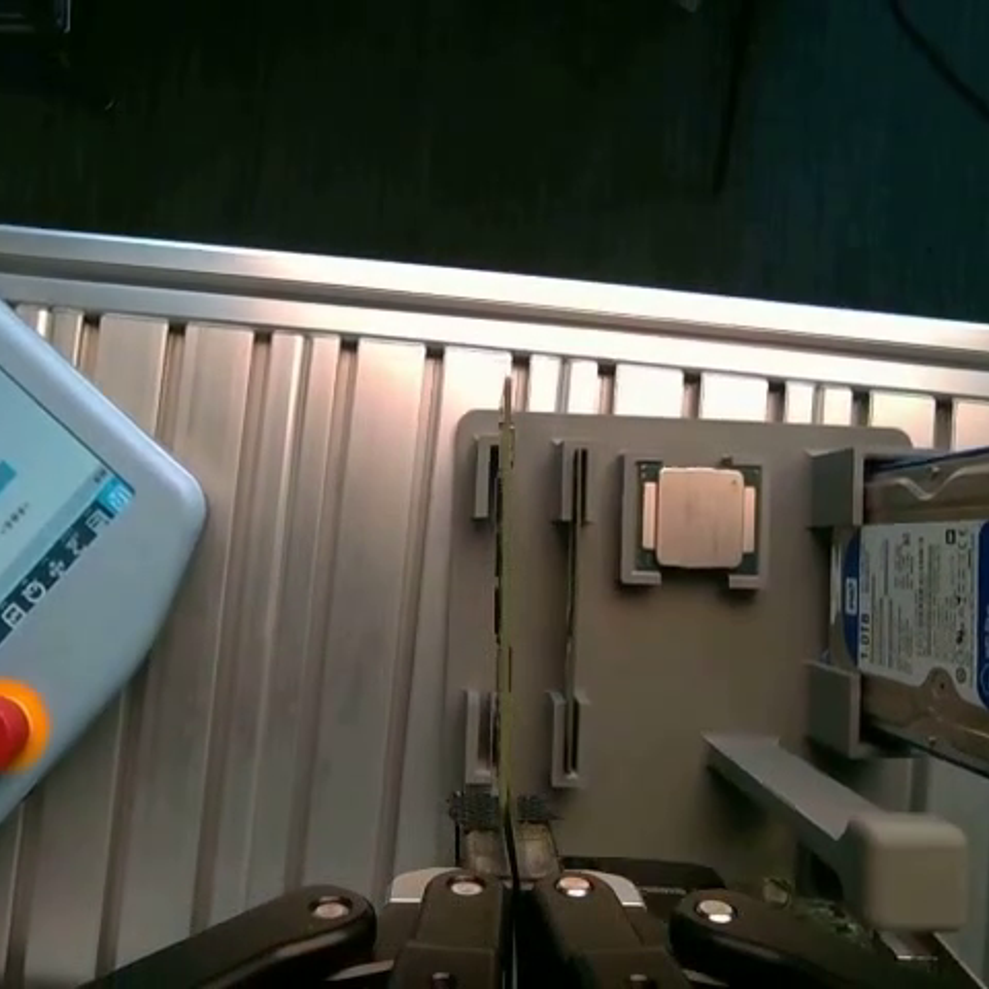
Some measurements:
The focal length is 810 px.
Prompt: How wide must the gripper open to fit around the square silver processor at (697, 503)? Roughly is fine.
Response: ~4 cm

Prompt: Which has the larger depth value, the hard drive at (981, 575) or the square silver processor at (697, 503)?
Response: the square silver processor

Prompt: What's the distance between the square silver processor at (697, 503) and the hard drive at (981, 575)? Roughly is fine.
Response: ~12 cm

